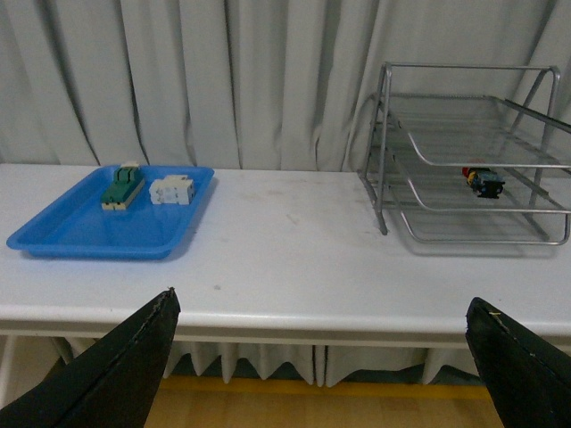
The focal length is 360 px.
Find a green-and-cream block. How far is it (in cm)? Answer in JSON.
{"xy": [120, 187], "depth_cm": 69.1}
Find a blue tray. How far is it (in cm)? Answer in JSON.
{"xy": [81, 234], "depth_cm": 60.6}
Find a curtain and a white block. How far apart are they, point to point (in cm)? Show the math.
Curtain: pixel (223, 79), depth ≈ 71.9 cm
White block: pixel (171, 189), depth ≈ 67.8 cm
Offset in the image plane ≈ 24.4 cm
Depth offset = 71.9 − 67.8 = 4.1 cm
Distance = √(offset in the image plane² + depth offset²) = √(24.4² + 4.1²) = 24.7 cm
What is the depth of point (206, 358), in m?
1.165
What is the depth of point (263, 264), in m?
0.540
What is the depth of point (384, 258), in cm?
55.7
